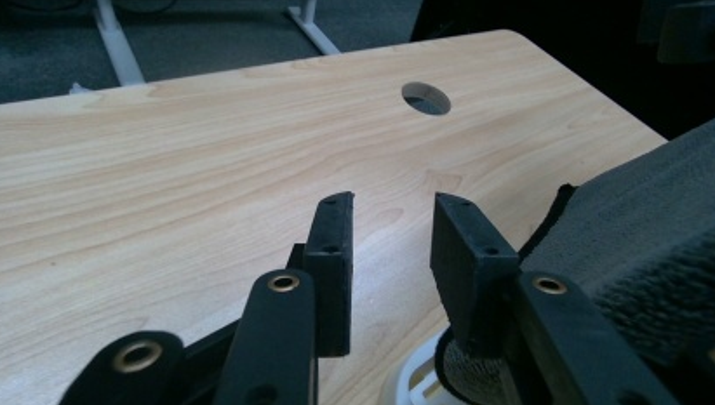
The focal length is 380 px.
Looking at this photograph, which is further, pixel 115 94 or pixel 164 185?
pixel 115 94

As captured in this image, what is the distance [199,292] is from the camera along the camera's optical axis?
0.190 m

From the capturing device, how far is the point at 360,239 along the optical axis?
0.776ft

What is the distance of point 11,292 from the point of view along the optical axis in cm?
16.9

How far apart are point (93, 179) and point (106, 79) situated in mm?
1162

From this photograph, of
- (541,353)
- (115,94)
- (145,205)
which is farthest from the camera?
(115,94)

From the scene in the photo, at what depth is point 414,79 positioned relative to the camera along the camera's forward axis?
14.63 inches

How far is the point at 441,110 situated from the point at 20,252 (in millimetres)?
320

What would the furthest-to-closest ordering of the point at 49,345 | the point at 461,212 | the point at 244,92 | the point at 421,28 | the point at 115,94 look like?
the point at 421,28 → the point at 244,92 → the point at 115,94 → the point at 49,345 → the point at 461,212

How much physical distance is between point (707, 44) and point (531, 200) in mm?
155

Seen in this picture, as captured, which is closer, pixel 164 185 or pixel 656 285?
pixel 656 285

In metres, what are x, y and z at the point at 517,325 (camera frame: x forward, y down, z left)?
(0.069, 0.023, -0.029)

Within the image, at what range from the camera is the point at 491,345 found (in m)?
0.078

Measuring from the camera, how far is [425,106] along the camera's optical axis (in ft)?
1.162

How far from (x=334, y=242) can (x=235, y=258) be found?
0.144 m

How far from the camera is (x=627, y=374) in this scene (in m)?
0.048

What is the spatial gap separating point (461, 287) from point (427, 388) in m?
0.118

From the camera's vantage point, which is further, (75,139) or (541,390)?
(75,139)

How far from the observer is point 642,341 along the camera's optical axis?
72 mm

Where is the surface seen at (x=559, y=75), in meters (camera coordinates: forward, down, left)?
(0.461, -0.156, -0.248)

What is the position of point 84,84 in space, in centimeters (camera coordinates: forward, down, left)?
(110.2, -35.1, 80.9)

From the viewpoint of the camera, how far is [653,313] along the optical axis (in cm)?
7.1

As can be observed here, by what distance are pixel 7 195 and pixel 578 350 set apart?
10.25 inches
